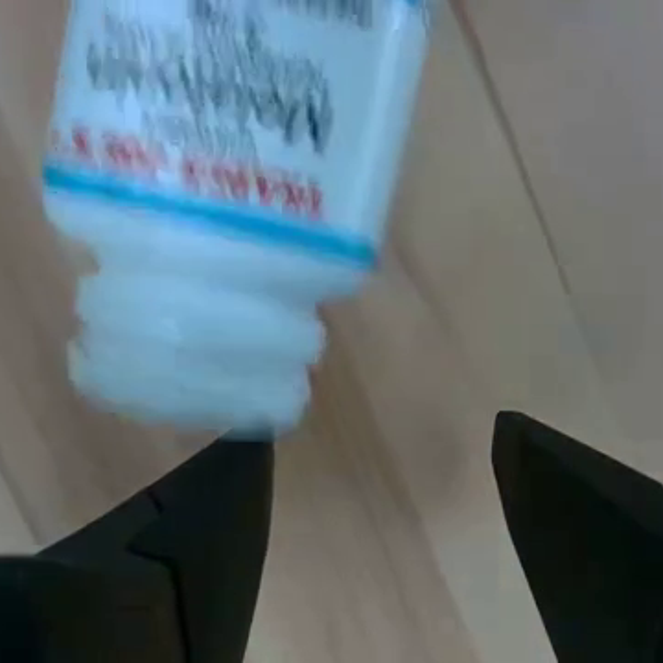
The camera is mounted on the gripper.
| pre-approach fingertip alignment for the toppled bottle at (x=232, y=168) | 2.2cm to the left; 5.0cm up. |
